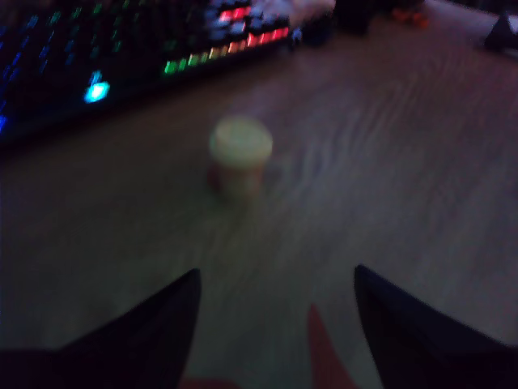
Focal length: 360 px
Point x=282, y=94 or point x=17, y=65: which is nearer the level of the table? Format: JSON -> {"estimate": "point x=282, y=94"}
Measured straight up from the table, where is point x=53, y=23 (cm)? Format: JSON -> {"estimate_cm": 4.6}
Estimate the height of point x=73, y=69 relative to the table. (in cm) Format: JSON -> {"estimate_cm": 3.8}
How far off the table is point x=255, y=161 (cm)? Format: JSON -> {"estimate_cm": 3.4}
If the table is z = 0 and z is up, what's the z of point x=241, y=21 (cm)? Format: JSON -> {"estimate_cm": 3.6}
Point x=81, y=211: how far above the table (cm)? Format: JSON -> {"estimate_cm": 0.0}
